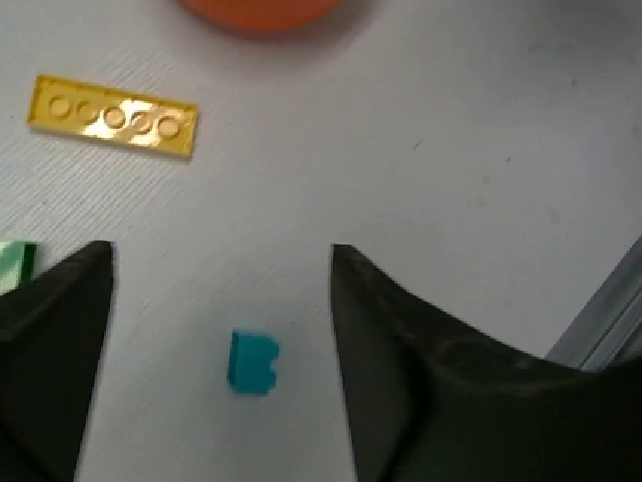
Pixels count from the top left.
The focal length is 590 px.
Would moving the gripper leftward in the image take it from the small teal-blue studded plastic brick near (250, 375) toward the small green lego near (6, 261)?
A. no
B. yes
Answer:
B. yes
Sweeping the small green lego near (6, 261) farther from the small teal-blue studded plastic brick near (250, 375): fingers go on which side of the small green lego near (6, 261), right or left, in the camera view?
A. right
B. left
Answer:
A. right
